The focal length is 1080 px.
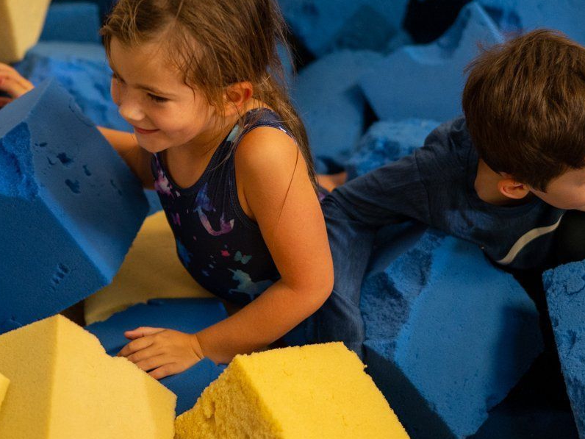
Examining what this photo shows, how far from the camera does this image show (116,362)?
5.92 feet

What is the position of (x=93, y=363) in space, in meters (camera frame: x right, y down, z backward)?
(-0.32, 0.23, -1.75)

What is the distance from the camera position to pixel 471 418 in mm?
2046

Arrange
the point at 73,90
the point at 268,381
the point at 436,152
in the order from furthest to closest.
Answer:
the point at 73,90 > the point at 436,152 > the point at 268,381

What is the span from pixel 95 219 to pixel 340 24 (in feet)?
3.54

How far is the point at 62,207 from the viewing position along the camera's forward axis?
200 centimetres

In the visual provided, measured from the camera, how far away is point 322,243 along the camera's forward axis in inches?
78.3

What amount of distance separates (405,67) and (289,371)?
1.12 metres

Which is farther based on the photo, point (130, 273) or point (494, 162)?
point (130, 273)

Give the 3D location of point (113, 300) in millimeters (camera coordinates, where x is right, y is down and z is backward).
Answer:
(-377, 169, -2290)

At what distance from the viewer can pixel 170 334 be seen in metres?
2.12

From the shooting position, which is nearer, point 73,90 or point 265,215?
point 265,215

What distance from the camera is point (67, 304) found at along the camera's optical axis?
2.08 metres

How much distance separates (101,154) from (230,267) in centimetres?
34

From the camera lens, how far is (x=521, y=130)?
1.81 metres

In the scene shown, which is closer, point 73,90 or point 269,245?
point 269,245

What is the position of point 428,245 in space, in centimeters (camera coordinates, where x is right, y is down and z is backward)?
(26, 5, -207)

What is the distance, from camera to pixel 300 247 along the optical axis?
197 centimetres

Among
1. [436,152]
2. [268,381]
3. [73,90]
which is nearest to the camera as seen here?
[268,381]

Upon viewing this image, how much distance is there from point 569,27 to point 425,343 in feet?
4.01

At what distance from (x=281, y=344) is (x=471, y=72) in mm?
661

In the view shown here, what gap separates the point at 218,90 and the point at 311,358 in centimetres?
49

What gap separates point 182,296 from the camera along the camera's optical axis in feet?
7.61
